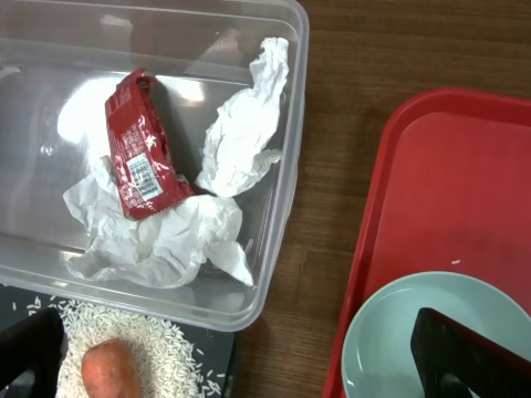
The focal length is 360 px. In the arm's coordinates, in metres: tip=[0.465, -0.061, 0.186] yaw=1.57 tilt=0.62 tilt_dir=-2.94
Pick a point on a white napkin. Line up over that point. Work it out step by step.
White napkin: at (237, 161)
Spot straight below the gripper: (264, 292)
Error right in the picture ≈ -0.024 m
Error up in the picture ≈ 0.083 m
Picture right, in the arm's axes = (cos(yaw), sin(yaw)) = (cos(1.57), sin(1.57)) = (0.001, 1.000)
Picture up, in the arm's axes = (-sin(yaw), cos(yaw)) = (-1.000, 0.001)
Move = error right × picture right + error up × picture up = -0.024 × (0.001, 1.000) + 0.083 × (-1.000, 0.001) = (-0.083, -0.024) m
New position = tip + move = (0.465, -0.061) + (-0.083, -0.024) = (0.382, -0.085) m
Distance to move = √((-0.083)² + (-0.024)²) = 0.086 m
Lined up to begin with (within 0.02 m)? 0.086 ≥ 0.02, so no
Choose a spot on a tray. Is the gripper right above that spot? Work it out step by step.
Tray: at (480, 200)
Spot straight below the gripper: (264, 292)
Error right in the picture ≈ 0.153 m
Error up in the picture ≈ 0.059 m
Picture right, in the arm's axes = (cos(yaw), sin(yaw)) = (cos(1.57), sin(1.57)) = (0.001, 1.000)
Picture up, in the arm's axes = (-sin(yaw), cos(yaw)) = (-1.000, 0.001)
Move = error right × picture right + error up × picture up = 0.153 × (0.001, 1.000) + 0.059 × (-1.000, 0.001) = (-0.059, 0.153) m
New position = tip + move = (0.465, -0.061) + (-0.059, 0.153) = (0.406, 0.092) m
Distance to move = √((-0.059)² + 0.153²) = 0.164 m
Lined up (within 0.02 m)? 0.164 ≥ 0.02, so no
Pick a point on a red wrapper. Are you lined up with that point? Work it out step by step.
Red wrapper: at (154, 188)
Spot straight below the gripper: (264, 292)
Error right in the picture ≈ -0.085 m
Error up in the picture ≈ 0.066 m
Picture right, in the arm's axes = (cos(yaw), sin(yaw)) = (cos(1.57), sin(1.57)) = (0.001, 1.000)
Picture up, in the arm's axes = (-sin(yaw), cos(yaw)) = (-1.000, 0.001)
Move = error right × picture right + error up × picture up = -0.085 × (0.001, 1.000) + 0.066 × (-1.000, 0.001) = (-0.066, -0.085) m
New position = tip + move = (0.465, -0.061) + (-0.066, -0.085) = (0.399, -0.146) m
Distance to move = √((-0.066)² + (-0.085)²) = 0.108 m
Lined up (within 0.02 m)? 0.108 ≥ 0.02, so no
